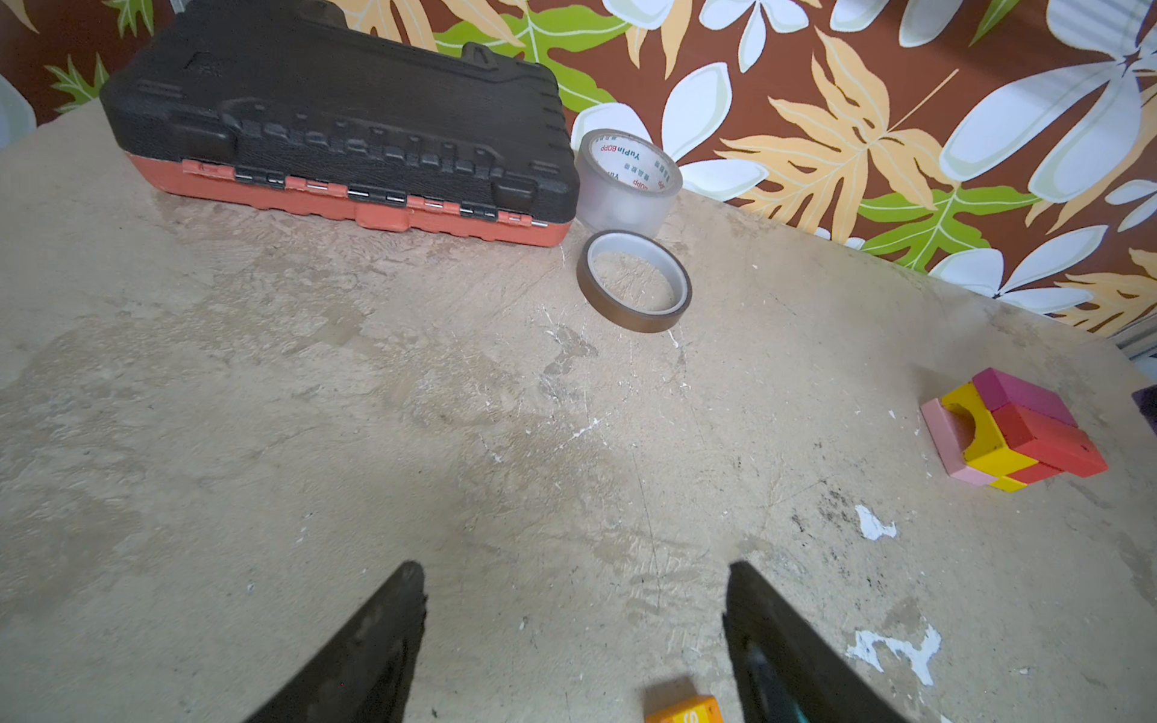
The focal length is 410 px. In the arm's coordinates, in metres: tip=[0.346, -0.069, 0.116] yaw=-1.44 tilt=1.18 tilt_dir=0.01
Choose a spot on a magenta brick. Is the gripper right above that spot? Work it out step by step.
Magenta brick: at (1002, 390)
Going straight down, the gripper lands at: (503, 649)
Offset right in the picture ≈ 0.332 m
Offset up in the picture ≈ 0.143 m
Picture right, in the arm's axes = (cos(yaw), sin(yaw)) = (cos(-1.44), sin(-1.44)) = (0.130, -0.991)
Picture up, in the arm's axes = (-sin(yaw), cos(yaw)) = (0.991, 0.130)
Move = offset right × picture right + offset up × picture up = 0.332 × (0.130, -0.991) + 0.143 × (0.991, 0.130) = (0.185, -0.310) m
Target = tip + move = (0.346, -0.069) + (0.185, -0.310) = (0.531, -0.379) m
Length of the move = √(0.185² + (-0.310)²) = 0.361 m
Lined up (within 0.02 m)? 0.361 ≥ 0.02, so no
